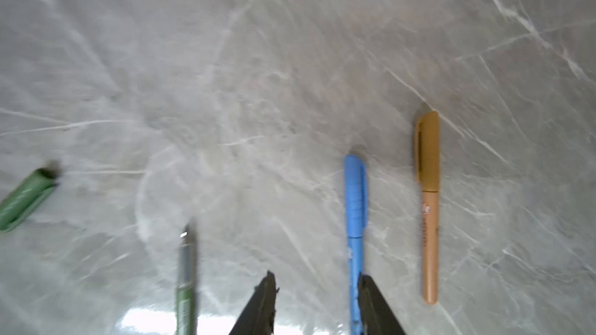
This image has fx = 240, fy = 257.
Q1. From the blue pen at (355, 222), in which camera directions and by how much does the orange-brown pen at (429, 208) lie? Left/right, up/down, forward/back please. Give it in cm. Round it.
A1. 6 centimeters right / 1 centimeter up / 0 centimeters forward

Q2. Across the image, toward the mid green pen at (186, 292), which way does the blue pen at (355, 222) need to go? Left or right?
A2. left

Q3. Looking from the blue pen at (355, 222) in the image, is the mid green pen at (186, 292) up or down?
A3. down

